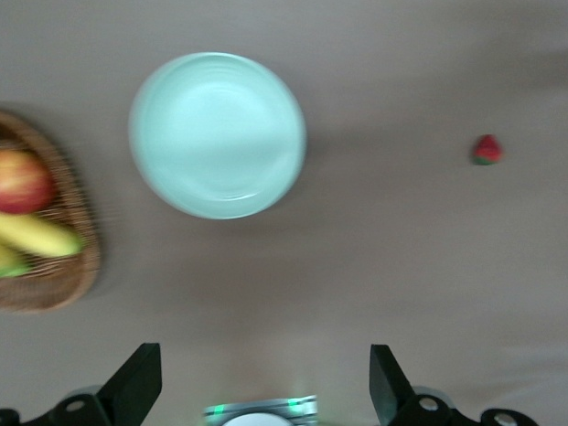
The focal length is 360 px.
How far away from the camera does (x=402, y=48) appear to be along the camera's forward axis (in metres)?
0.419

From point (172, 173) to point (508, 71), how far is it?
43.7 cm

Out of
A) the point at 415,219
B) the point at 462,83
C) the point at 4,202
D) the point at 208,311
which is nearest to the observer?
the point at 4,202

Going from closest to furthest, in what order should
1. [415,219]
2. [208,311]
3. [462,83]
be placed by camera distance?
1. [462,83]
2. [415,219]
3. [208,311]

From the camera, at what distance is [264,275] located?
0.526 m

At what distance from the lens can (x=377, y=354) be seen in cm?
13.7

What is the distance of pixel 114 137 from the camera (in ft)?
1.451

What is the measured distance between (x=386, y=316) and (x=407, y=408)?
492 millimetres

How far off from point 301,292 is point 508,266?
0.324 metres

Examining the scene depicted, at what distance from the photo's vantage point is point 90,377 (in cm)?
58.1

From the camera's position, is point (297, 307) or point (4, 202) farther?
point (297, 307)

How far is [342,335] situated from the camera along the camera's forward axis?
57.4cm

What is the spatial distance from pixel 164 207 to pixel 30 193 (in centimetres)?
14.8

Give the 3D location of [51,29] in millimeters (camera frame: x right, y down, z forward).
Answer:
(-257, -203, 396)

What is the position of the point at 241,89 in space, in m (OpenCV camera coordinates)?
(-0.051, -0.147, 0.423)

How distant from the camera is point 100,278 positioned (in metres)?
0.514

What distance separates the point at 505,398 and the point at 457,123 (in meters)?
0.536

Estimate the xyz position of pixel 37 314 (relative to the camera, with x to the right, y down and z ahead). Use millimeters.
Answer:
(-371, 152, 531)

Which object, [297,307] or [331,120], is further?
[297,307]

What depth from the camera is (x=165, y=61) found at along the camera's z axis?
41.3 cm

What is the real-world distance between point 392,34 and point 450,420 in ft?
1.384

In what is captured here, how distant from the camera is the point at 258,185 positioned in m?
0.462

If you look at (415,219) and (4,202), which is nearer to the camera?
(4,202)
